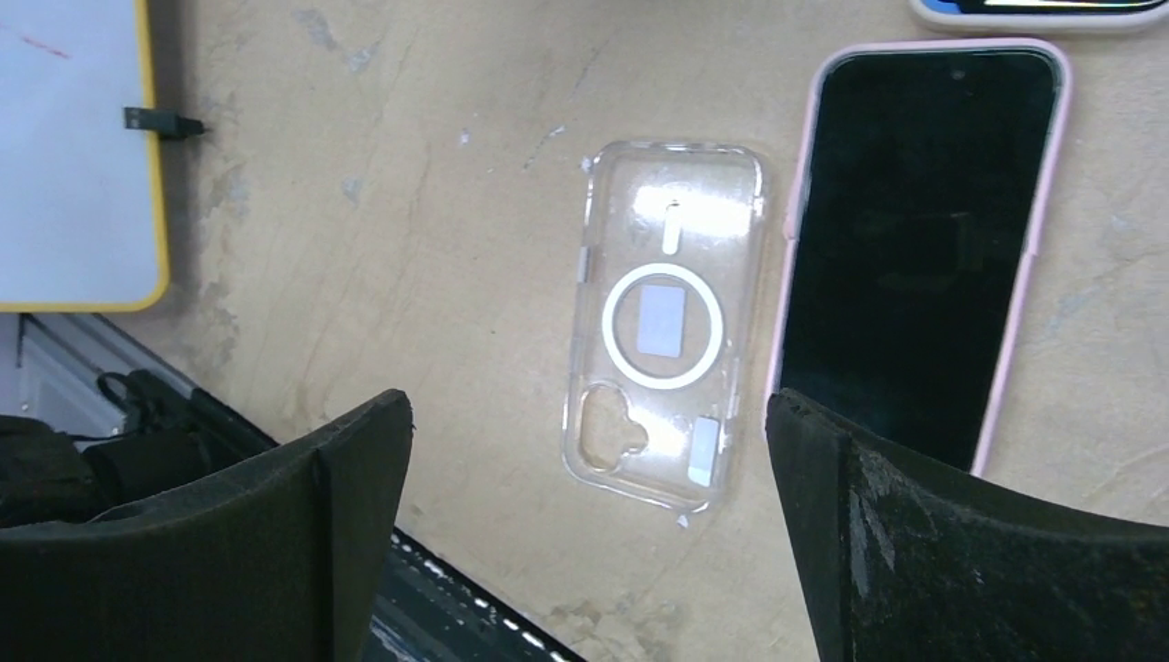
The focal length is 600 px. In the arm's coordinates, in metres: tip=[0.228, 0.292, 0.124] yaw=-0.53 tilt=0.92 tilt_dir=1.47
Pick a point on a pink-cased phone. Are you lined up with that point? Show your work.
Pink-cased phone: at (1012, 42)
Spot straight below the gripper: (725, 356)
Error right in the picture ≈ 0.094 m
Error up in the picture ≈ 0.103 m
Picture right, in the arm's axes = (cos(yaw), sin(yaw)) = (cos(-0.53), sin(-0.53)) = (0.863, -0.506)
Picture up, in the arm's axes = (-sin(yaw), cos(yaw)) = (0.506, 0.863)
Move = error right × picture right + error up × picture up = 0.094 × (0.863, -0.506) + 0.103 × (0.506, 0.863) = (0.133, 0.041) m
Goal = tip + move = (0.228, 0.292) + (0.133, 0.041) = (0.361, 0.333) m
Length of the move = √(0.133² + 0.041²) = 0.139 m
Lined up (within 0.02 m)? 0.139 ≥ 0.02, so no
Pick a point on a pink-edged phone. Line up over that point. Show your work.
Pink-edged phone: at (935, 113)
Spot straight below the gripper: (725, 356)
Error right in the picture ≈ 0.073 m
Error up in the picture ≈ 0.085 m
Picture right, in the arm's axes = (cos(yaw), sin(yaw)) = (cos(-0.53), sin(-0.53)) = (0.863, -0.506)
Picture up, in the arm's axes = (-sin(yaw), cos(yaw)) = (0.506, 0.863)
Move = error right × picture right + error up × picture up = 0.073 × (0.863, -0.506) + 0.085 × (0.506, 0.863) = (0.106, 0.036) m
Goal = tip + move = (0.228, 0.292) + (0.106, 0.036) = (0.334, 0.328) m
Length of the move = √(0.106² + 0.036²) = 0.112 m
Lined up to begin with (within 0.02 m)? 0.112 ≥ 0.02, so no
